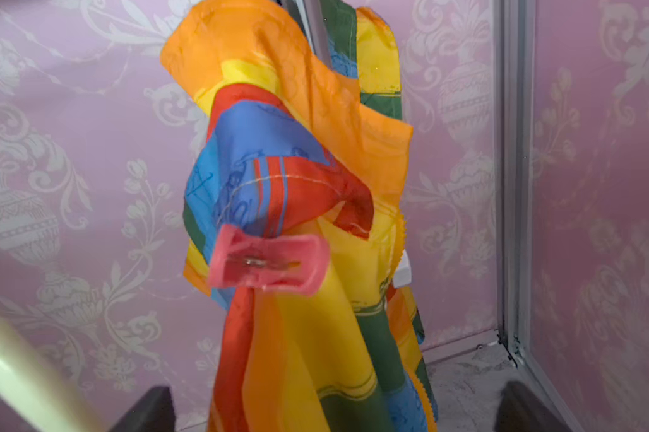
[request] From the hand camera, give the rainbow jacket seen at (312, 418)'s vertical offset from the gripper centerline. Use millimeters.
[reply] 42 down
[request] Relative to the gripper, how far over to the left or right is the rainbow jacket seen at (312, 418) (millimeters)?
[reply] 6 left
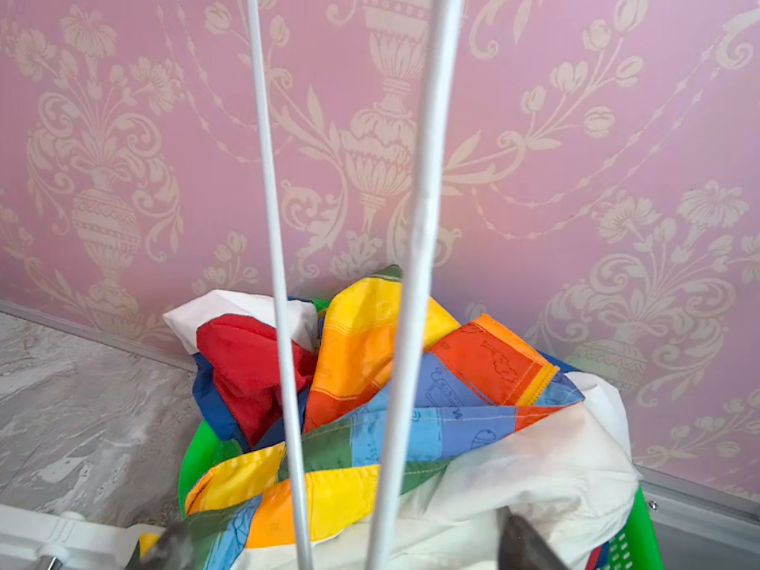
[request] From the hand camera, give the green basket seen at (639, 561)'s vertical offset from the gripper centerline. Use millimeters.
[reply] 281 down
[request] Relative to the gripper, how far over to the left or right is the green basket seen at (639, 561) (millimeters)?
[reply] 228 right
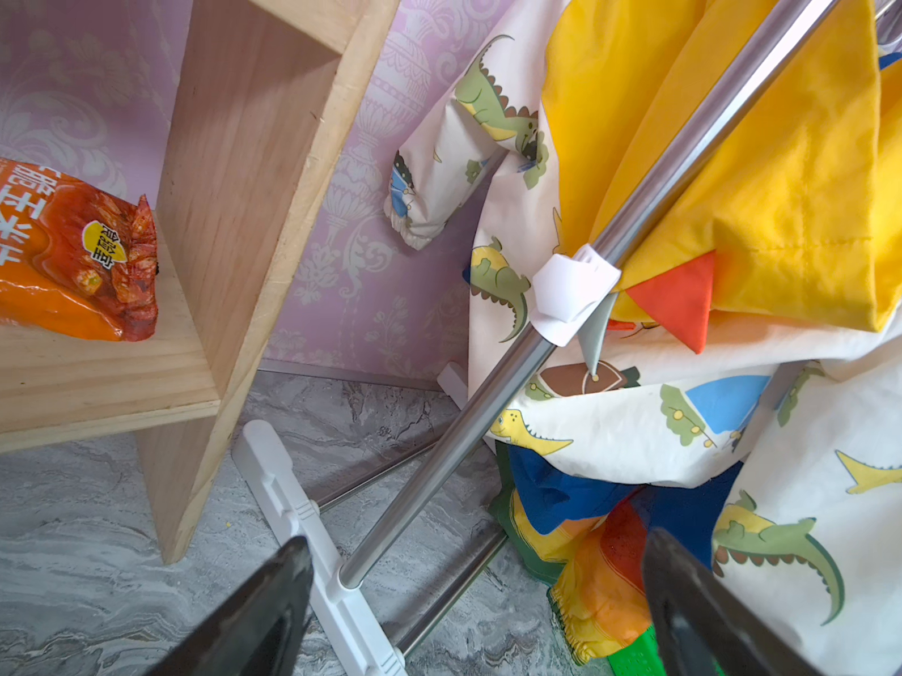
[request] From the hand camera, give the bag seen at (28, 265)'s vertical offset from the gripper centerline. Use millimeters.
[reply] 32 up
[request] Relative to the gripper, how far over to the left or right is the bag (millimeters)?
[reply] 222 left
